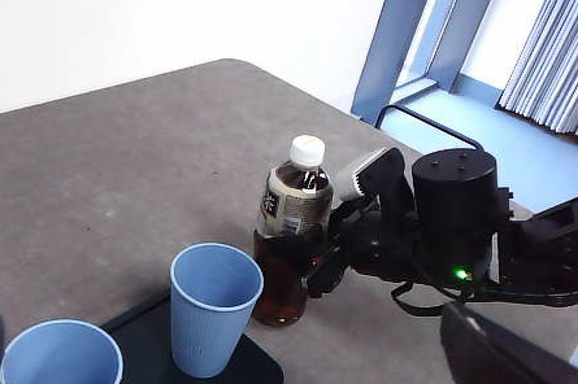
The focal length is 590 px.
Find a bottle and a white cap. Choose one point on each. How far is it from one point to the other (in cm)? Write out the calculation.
Bottle: at (296, 200), depth ≈ 54.9 cm
White cap: at (308, 148), depth ≈ 54.5 cm
Offset across the image ≈ 4.9 cm
Depth offset = 54.9 - 54.5 = 0.4 cm
Straight-line distance = √(offset across the image² + depth offset²) = √(4.9² + 0.4²) = 4.9 cm
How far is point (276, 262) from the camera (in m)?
0.596
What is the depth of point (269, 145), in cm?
97.5
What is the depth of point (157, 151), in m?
0.894
